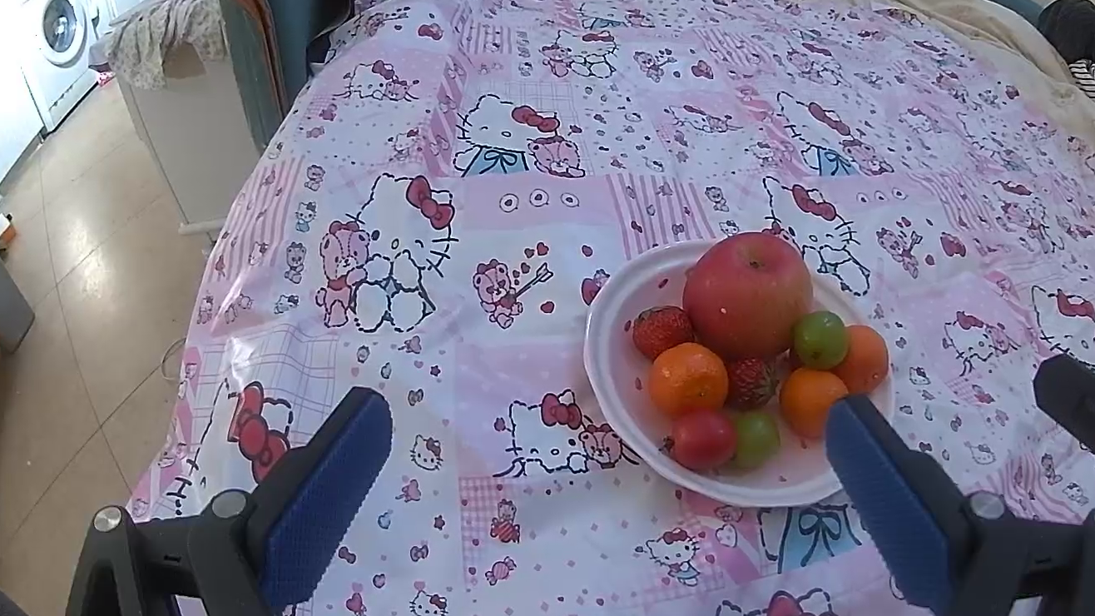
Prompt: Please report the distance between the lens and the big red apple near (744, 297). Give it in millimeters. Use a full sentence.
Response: From the lens, the big red apple near (744, 297) is about 282 millimeters away.

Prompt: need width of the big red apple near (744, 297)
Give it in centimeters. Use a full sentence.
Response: The big red apple near (744, 297) is approximately 7.7 centimeters in width.

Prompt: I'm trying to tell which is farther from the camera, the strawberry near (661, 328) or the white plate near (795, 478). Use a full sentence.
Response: Comparing the white plate near (795, 478) and the strawberry near (661, 328), the more distant object is the strawberry.

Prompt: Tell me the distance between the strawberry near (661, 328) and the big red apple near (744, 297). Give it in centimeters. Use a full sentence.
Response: The distance of the strawberry near (661, 328) from the big red apple near (744, 297) is about 5.2 centimeters.

